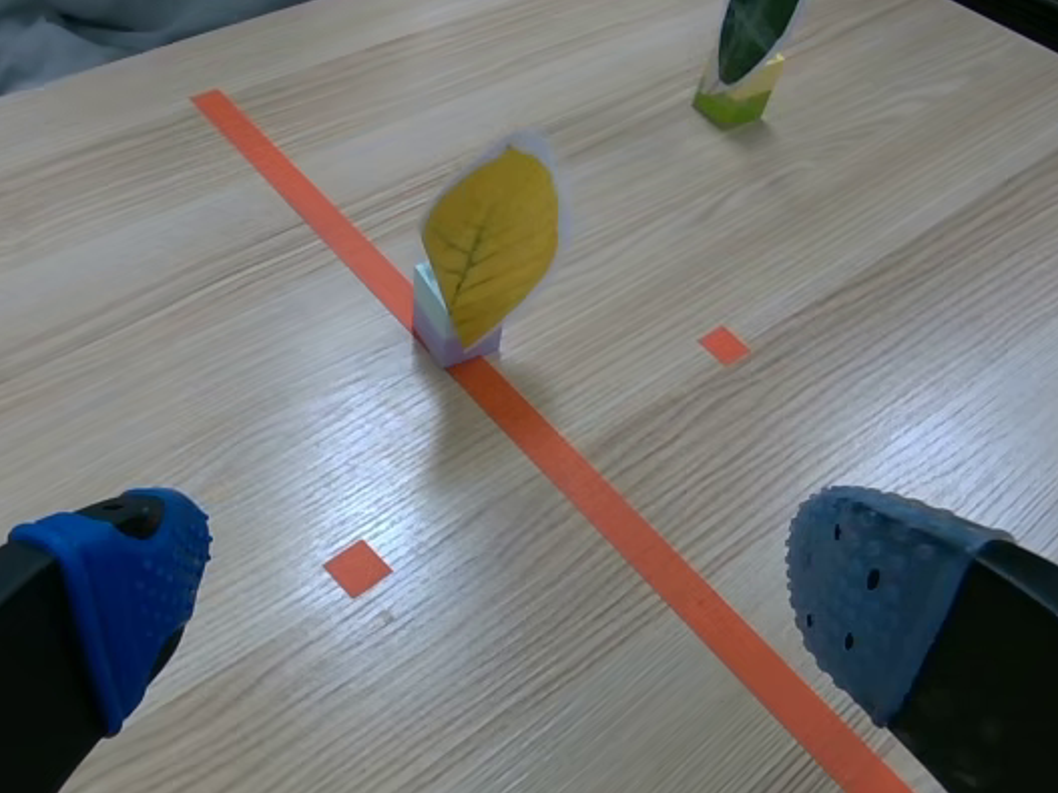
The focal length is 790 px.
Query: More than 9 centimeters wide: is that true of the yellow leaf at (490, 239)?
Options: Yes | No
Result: No
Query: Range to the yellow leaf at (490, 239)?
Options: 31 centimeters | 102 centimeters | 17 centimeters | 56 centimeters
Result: 31 centimeters
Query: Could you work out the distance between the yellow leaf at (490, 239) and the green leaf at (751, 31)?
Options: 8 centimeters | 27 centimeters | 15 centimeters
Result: 27 centimeters
